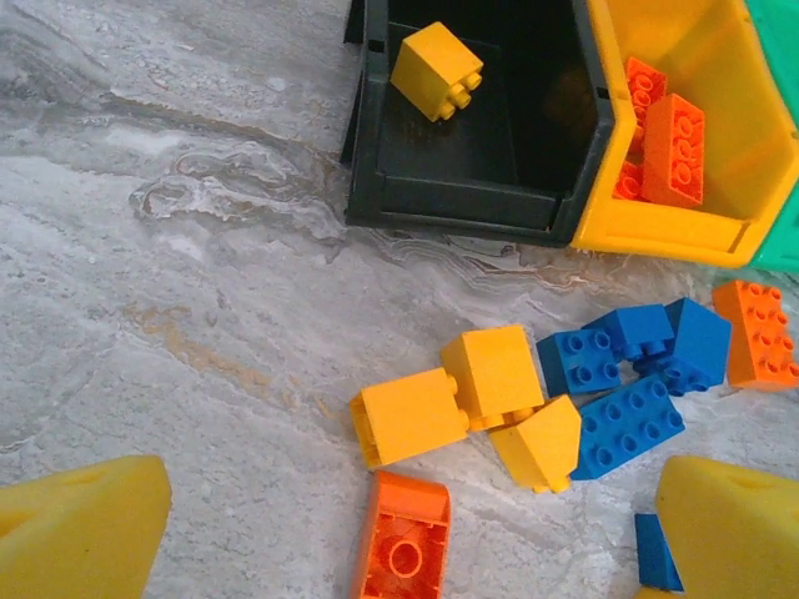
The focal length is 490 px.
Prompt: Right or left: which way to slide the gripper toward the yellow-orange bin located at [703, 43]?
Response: right

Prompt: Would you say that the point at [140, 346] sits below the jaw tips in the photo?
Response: no

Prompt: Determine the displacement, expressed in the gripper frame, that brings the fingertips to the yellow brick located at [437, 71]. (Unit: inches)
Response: right by 0.5 in / up by 2.7 in / forward by 9.2 in

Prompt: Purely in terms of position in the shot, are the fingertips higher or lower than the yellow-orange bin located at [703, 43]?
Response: lower

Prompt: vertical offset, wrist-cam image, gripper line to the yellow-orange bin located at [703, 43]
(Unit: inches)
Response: up by 3.4 in

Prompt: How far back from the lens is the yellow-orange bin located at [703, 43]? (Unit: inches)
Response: 12.6 in

